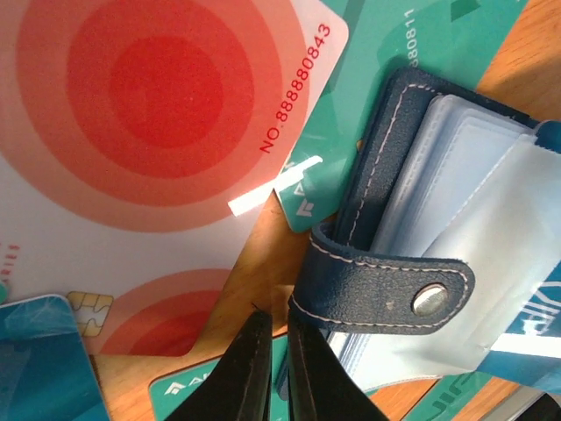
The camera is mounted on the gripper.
Of the two, point x=32, y=178 and point x=323, y=272, the one nearest the camera is point x=32, y=178.
The extra depth of point x=376, y=392 over point x=395, y=100 is 7 cm.
Out of point x=293, y=115 and point x=555, y=231, the one further from the camera is point x=555, y=231.
Judging by eye, point x=322, y=365 is 6 cm from the camera.
